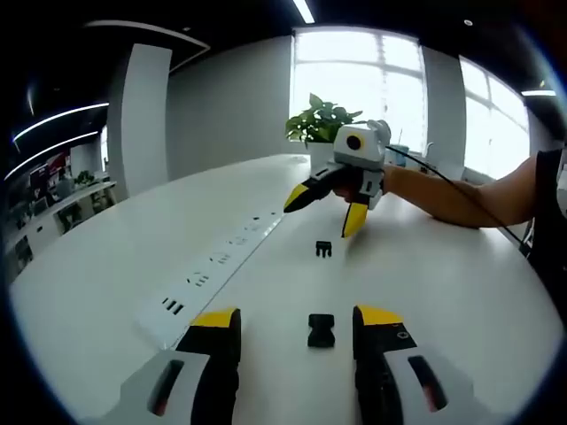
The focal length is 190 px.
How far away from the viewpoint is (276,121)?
83.06 inches

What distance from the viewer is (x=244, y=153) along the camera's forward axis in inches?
92.86

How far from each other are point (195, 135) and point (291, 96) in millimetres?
1582

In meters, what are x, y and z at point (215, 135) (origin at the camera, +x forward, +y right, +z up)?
(2.340, -1.105, 1.264)

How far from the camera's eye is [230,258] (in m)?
0.217

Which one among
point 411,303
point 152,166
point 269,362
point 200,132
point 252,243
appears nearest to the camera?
point 269,362

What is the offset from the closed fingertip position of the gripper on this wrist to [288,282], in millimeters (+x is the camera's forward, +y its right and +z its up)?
(60, -1, -10)

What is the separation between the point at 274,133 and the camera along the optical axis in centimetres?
217.5

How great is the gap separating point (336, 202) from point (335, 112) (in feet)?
1.901

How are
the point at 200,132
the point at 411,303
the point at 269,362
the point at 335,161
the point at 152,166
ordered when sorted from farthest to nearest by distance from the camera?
1. the point at 200,132
2. the point at 152,166
3. the point at 335,161
4. the point at 411,303
5. the point at 269,362

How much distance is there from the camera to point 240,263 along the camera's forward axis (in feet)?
0.687

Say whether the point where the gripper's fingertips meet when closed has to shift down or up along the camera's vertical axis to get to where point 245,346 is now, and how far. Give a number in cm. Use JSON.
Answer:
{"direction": "down", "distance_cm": 4.2}

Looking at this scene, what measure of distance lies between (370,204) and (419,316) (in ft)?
0.566

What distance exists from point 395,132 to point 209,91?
2.651m

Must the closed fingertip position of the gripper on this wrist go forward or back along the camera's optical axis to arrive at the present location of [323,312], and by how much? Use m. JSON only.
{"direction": "forward", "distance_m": 0.024}

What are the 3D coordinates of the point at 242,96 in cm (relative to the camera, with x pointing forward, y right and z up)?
(204.7, -67.3, 170.4)

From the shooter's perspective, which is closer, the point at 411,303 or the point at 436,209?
the point at 411,303

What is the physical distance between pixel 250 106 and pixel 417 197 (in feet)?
8.009

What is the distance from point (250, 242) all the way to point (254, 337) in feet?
0.486

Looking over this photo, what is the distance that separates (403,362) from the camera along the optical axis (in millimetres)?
48

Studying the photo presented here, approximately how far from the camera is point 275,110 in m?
2.054

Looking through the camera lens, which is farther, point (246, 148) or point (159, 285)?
point (246, 148)

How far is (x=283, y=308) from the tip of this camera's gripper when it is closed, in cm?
3.8

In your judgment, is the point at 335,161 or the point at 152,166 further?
the point at 152,166

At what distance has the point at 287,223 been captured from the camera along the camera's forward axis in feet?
1.010

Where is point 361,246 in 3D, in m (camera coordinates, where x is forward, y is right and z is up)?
(0.244, 0.094, -0.033)

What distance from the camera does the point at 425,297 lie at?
14.9 centimetres
